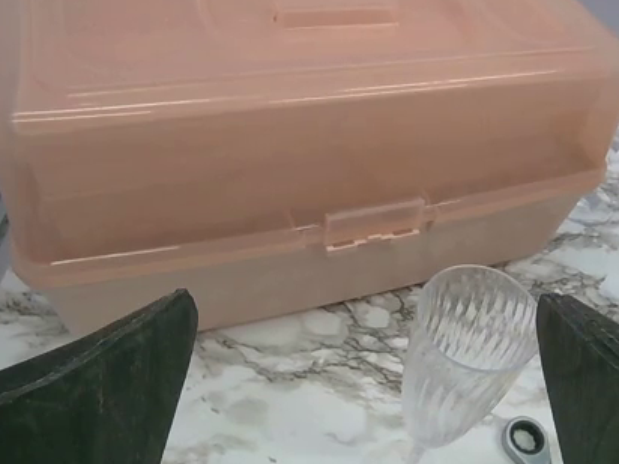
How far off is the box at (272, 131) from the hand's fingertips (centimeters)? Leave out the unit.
20.5
